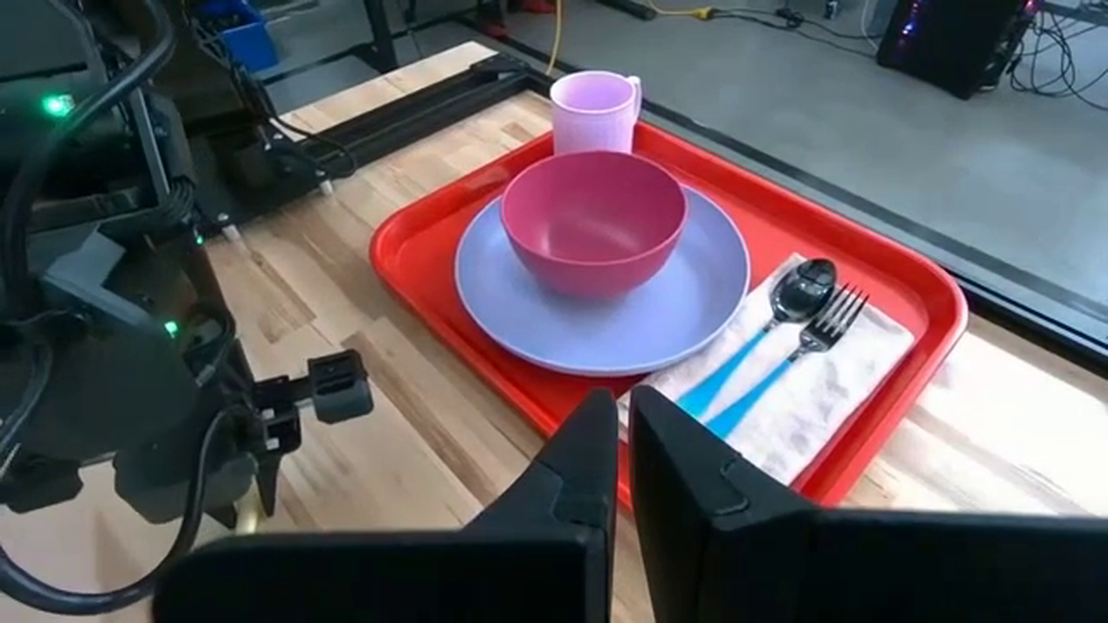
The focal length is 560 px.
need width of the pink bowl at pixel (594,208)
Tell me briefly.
0.143 m
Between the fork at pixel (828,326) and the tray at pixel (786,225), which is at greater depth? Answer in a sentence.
I think the tray.
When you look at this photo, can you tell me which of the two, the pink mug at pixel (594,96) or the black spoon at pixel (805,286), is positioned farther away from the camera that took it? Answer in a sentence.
The pink mug is the farther one.
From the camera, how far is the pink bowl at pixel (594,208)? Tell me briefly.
0.507 m, roughly.
